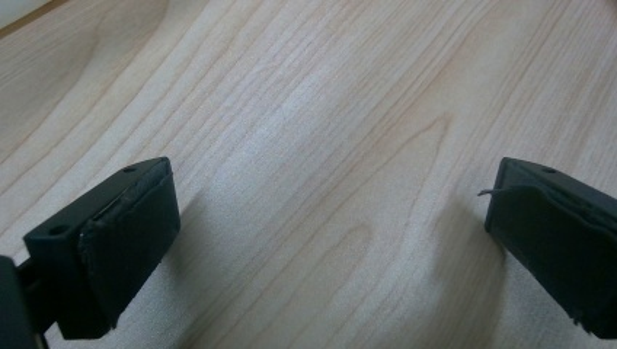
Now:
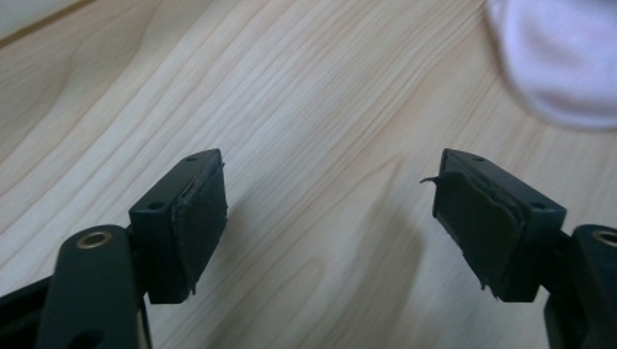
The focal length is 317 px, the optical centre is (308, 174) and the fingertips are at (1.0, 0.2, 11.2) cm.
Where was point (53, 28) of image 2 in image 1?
[78, 0]
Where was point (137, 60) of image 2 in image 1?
[162, 28]
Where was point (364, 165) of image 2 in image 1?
[408, 127]
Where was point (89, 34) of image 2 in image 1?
[114, 4]
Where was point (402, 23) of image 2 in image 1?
out of view
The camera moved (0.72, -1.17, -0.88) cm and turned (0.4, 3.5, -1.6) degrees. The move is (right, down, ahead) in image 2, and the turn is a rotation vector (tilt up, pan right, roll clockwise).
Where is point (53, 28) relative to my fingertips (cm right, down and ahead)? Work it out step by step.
Match in image 1: (78, 0)
Lens distortion: small
With the camera's turn undone = (78, 0) rotated by (-0.4, -3.5, 1.6) degrees = (53, -12)
Disparity in y = -12 - 28 = -40 px
Pixels from centre = -12 - 174 = -186 px
Depth = (focal length · move down - pixels from centre · move ahead) / disparity = (317 · (-1.17) - (-186) · (-0.88)) / (-40) = (-370.89 - 163.68) / (-40) = -534.57 / (-40) = 13.4 cm
Right of the camera ≈ -10.9 cm
Down from the camera ≈ -6.3 cm
Offset = (right, down, depth) - fingertips = (-10.9, -6.3, 13.4) - (1.0, 0.2, 11.2) = (-11.9, -6.5, 2.2) cm
Would the fingertips close on that exact spot? no
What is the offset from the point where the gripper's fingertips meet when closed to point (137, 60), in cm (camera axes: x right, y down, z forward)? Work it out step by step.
Match in image 1: (162, 28)
Lens distortion: small
With the camera's turn undone = (162, 28) rotated by (-0.4, -3.5, 1.6) degrees = (143, 22)
Disparity in y = 22 - 60 = -38 px
Pixels from centre = 22 - 174 = -152 px
Depth = (focal length · move down - pixels from centre · move ahead) / disparity = (317 · (-1.17) - (-152) · (-0.88)) / (-38) = (-370.89 - 133.76) / (-38) = -504.65 / (-38) = 13.3 cm
Right of the camera ≈ -7.3 cm
Down from the camera ≈ -4.9 cm
Offset = (right, down, depth) - fingertips = (-7.3, -4.9, 13.3) - (1.0, 0.2, 11.2) = (-8.3, -5.1, 2.1) cm
Would the fingertips close on that exact spot? no
